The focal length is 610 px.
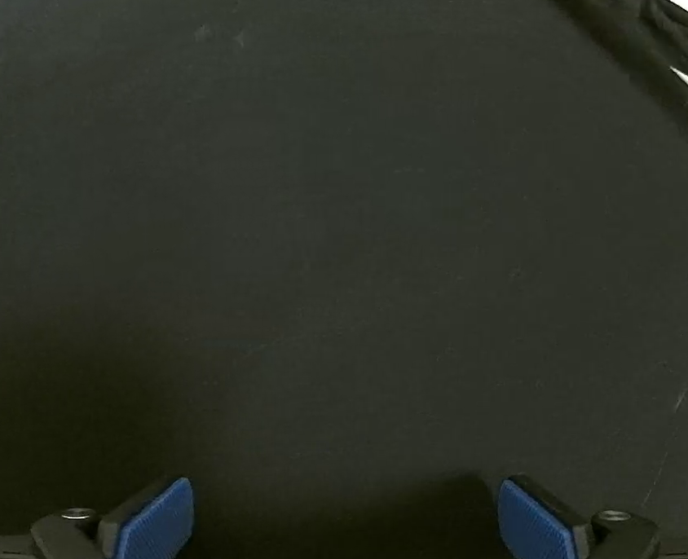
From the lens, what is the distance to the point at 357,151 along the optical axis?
0.25 meters

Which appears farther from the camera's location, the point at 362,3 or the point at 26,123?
the point at 362,3

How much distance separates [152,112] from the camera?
0.26 m

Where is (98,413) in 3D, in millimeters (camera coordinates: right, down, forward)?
(-79, 42, 181)

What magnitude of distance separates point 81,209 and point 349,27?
16.5 centimetres

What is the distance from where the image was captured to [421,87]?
273mm

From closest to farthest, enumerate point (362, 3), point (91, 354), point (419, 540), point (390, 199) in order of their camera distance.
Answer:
point (419, 540) < point (91, 354) < point (390, 199) < point (362, 3)

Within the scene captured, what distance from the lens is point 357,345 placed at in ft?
0.65

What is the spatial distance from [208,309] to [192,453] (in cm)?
5.1

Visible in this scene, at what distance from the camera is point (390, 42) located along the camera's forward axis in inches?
11.55

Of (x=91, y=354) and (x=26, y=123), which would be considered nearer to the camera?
(x=91, y=354)

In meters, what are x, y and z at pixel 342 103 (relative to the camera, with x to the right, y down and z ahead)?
(-0.001, -0.078, 0.264)

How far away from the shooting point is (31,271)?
210 millimetres

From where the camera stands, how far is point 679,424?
18.6cm

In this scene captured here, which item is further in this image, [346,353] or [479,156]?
[479,156]

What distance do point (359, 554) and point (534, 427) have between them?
69 millimetres

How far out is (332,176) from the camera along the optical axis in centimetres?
23.9

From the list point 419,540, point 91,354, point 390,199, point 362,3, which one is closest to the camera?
point 419,540

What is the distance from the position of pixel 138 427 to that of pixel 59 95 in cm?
18.0

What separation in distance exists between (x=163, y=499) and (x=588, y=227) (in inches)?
7.54

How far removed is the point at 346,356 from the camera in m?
0.20

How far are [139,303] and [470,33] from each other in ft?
0.72

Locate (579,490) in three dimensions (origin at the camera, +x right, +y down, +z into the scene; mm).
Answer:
(74, 65, 173)
